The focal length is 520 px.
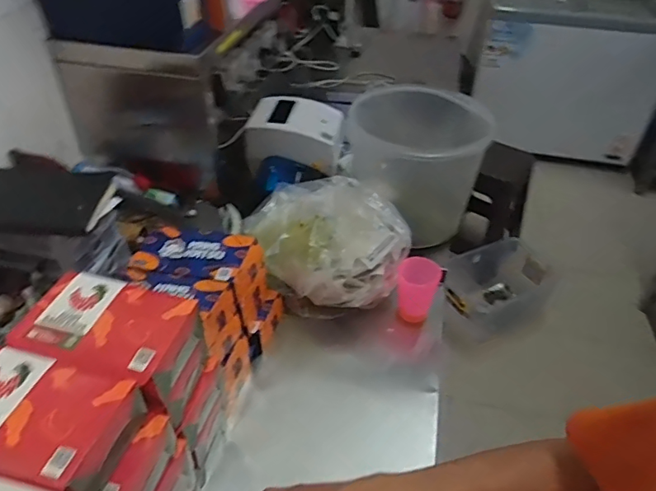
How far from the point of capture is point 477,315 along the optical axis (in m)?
1.981

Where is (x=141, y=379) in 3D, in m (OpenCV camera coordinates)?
(-0.193, 0.139, 0.534)

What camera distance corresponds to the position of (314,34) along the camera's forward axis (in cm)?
208.7

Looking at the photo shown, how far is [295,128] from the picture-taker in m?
1.197

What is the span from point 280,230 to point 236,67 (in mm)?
909

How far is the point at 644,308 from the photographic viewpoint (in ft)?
6.832

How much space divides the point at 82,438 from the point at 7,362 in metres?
0.141

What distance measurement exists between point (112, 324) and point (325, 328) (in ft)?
1.729

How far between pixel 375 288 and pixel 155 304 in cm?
49.4

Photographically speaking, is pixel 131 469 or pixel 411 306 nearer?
pixel 131 469

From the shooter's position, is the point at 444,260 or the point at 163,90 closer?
the point at 163,90

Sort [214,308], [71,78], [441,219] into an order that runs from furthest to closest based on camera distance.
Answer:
1. [441,219]
2. [71,78]
3. [214,308]

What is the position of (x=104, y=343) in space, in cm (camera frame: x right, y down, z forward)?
(-24.4, 10.7, 56.3)

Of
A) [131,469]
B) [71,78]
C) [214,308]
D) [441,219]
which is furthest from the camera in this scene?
[441,219]

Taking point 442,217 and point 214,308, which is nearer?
point 214,308

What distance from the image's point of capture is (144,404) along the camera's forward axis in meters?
0.553

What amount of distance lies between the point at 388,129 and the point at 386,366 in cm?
93.7

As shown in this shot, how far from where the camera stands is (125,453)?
1.753 ft

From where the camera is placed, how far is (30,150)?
94.4cm

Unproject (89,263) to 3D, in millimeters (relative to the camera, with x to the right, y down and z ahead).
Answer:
(-415, 31, 898)

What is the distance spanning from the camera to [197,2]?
0.917 m

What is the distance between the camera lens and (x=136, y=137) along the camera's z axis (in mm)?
1078

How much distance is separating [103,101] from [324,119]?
19.71 inches
